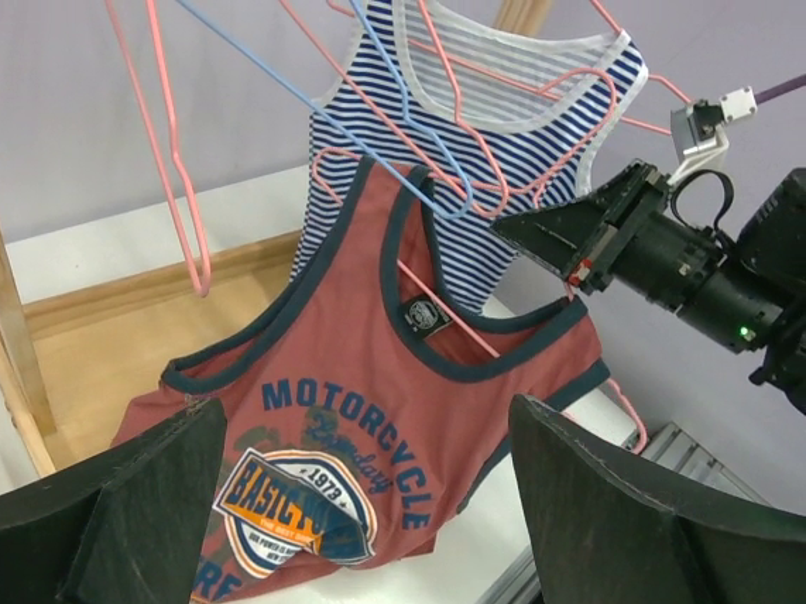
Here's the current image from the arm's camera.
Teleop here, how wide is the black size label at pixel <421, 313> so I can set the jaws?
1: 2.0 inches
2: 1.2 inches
2

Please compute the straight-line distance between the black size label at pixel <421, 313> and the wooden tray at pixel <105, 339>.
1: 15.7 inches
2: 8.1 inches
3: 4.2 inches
1

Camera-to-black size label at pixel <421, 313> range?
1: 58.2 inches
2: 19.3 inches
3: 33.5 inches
2

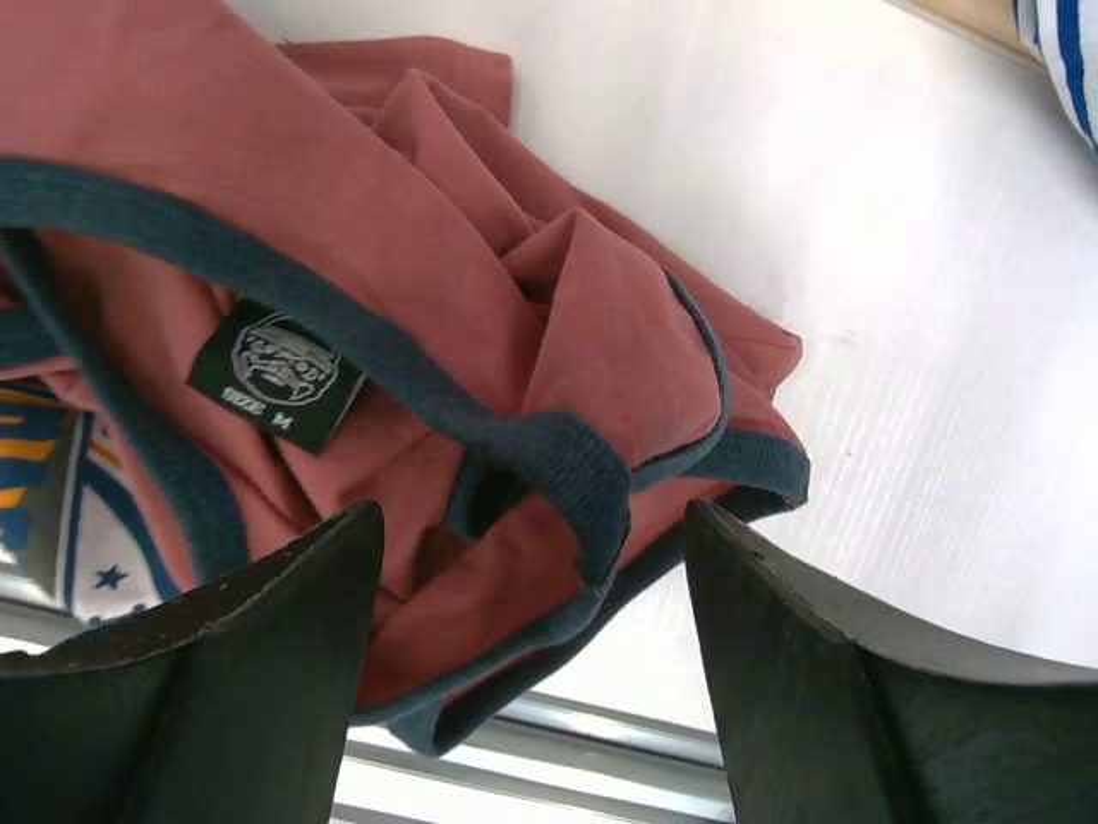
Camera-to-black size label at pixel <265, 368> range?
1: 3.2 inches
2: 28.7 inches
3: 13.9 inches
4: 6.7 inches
4

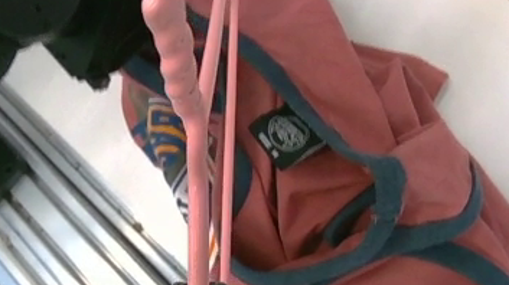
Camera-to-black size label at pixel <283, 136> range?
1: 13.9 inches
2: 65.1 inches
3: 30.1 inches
1

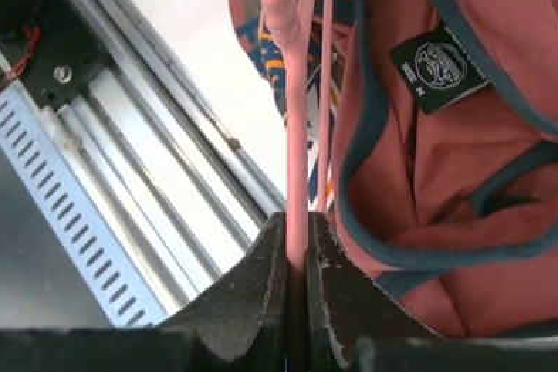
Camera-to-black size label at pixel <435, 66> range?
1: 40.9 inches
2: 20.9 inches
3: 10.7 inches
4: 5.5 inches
3

